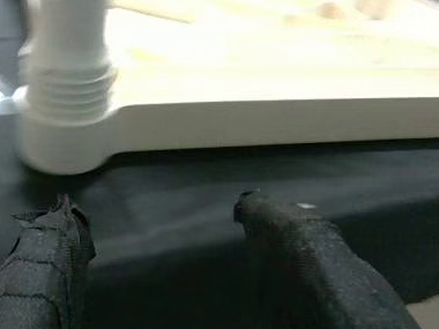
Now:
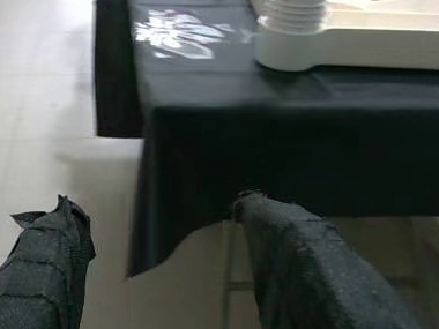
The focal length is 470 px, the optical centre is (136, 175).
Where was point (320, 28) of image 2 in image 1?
[109, 109]
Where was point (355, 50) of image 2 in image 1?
[164, 134]
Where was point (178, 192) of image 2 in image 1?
out of view
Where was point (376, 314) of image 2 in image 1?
on the gripper
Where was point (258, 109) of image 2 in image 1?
hidden
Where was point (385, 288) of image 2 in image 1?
on the gripper
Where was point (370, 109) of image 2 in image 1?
[192, 248]
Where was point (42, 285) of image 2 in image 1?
on the gripper
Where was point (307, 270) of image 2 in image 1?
on the gripper
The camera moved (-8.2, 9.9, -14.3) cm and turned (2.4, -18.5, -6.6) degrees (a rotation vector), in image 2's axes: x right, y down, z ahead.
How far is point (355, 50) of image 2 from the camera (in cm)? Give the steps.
Same point in image 1: (164, 134)
Lens distortion: small
Without the rotation = (164, 134) rotated by (-2.4, 18.5, 6.6) degrees = (328, 165)
Parallax in y = 165 − 50 = 115 px
Pixels from centre = 165 − 175 = -10 px
Depth = (focal length × move down − pixels from centre × move ahead) ÷ parallax = (470 × 9.9 − (-10) × (-14.3)) ÷ 115 = (4653 − 143) ÷ 115 = 4510 ÷ 115 = 39.2 cm
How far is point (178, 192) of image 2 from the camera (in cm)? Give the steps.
Same point in image 1: out of view, so can't triangulate
Estimated depth ≈ 34.2 cm
